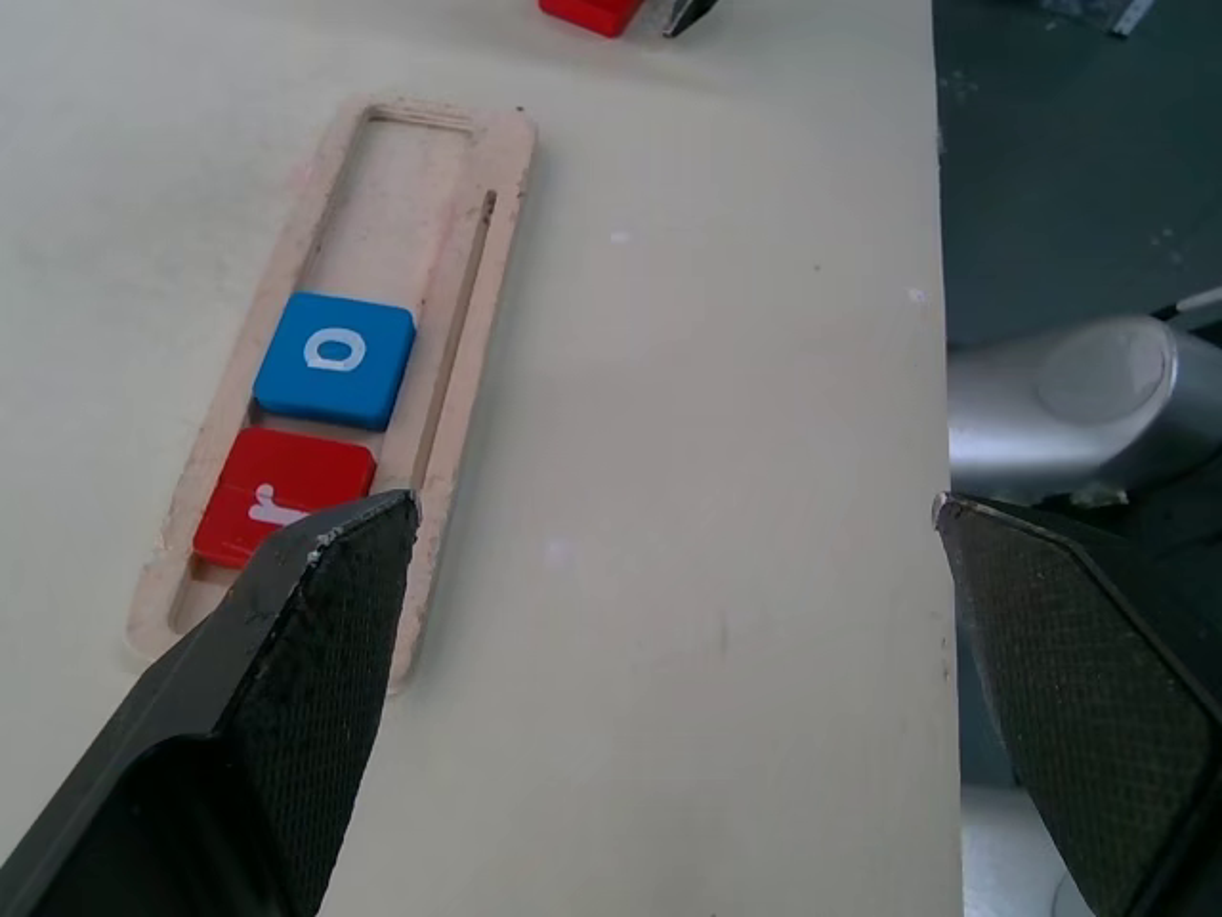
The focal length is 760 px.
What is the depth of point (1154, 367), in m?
0.341
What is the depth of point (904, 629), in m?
0.174
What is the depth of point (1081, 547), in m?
0.075
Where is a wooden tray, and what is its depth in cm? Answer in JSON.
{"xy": [405, 218], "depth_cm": 20.6}
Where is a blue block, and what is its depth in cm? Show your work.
Position in the image: (333, 367)
Opposite edges: (269, 347), (402, 372)
Apparent size = √((402 − 269)² + (372 − 347)²) = 135 px
Physical size ≈ 3.2 cm
Distance from the camera = focal length × physical size ÷ apparent size = 760 × 3.2 ÷ 135 = 18.0 cm
